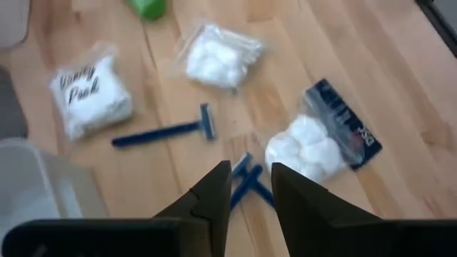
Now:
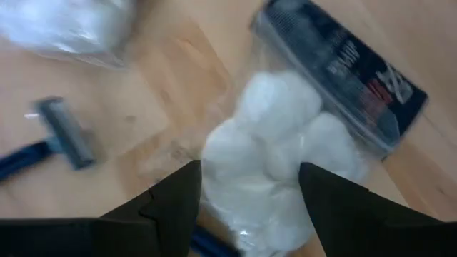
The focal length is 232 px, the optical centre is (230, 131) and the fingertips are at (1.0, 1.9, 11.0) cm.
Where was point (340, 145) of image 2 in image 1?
[334, 153]
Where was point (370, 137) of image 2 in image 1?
[350, 156]
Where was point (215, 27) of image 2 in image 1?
[283, 89]
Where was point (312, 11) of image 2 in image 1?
[332, 93]
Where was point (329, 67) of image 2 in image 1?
[335, 119]
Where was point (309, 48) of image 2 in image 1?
[327, 109]
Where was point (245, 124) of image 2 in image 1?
[290, 136]
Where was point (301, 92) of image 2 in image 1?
[320, 127]
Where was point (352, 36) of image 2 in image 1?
[349, 108]
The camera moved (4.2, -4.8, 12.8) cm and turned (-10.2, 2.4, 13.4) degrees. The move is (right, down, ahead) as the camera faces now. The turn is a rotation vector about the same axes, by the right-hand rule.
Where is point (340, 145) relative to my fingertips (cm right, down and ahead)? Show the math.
Same point in image 1: (334, 153)
Lens distortion: small
Without the rotation = (334, 153) rotated by (10.2, -2.4, -13.4) degrees = (321, 89)
Parallax in y = 89 - 145 = -56 px
Pixels from centre = 89 - 131 = -42 px
Depth = (focal length × move down - pixels from centre × move ahead) / parallax = (232 × (-4.8) - (-42) × 12.8) / (-56) = (-1113.6 - (-537.6)) / (-56) = -576 / (-56) = 10.3 cm
Right of the camera = (x - centre x) × depth / focal length = (340 - 230) × 10.3 / 232 = 4.9 cm
Down from the camera = (y - centre y) × depth / focal length = (145 - 131) × 10.3 / 232 = 0.6 cm
From the fingertips = (right, down, depth) - fingertips = (4.9, 0.6, 10.3) - (1.0, 1.9, 11.0) = (3.9, -1.3, -0.7) cm
Is that point where the fingertips would close? maybe
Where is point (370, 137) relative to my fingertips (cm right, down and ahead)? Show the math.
Same point in image 1: (350, 156)
Lens distortion: small
Without the rotation = (350, 156) rotated by (10.2, -2.4, -13.4) degrees = (337, 88)
Parallax in y = 88 - 137 = -49 px
Pixels from centre = 88 - 131 = -43 px
Depth = (focal length × move down - pixels from centre × move ahead) / parallax = (232 × (-4.8) - (-43) × 12.8) / (-49) = (-1113.6 - (-550.4)) / (-49) = -563.2 / (-49) = 11.5 cm
Right of the camera = (x - centre x) × depth / focal length = (370 - 230) × 11.5 / 232 = 6.9 cm
Down from the camera = (y - centre y) × depth / focal length = (137 - 131) × 11.5 / 232 = 0.3 cm
From the fingertips = (right, down, depth) - fingertips = (6.9, 0.3, 11.5) - (1.0, 1.9, 11.0) = (5.9, -1.6, 0.5) cm
Is that point where the fingertips would close? no
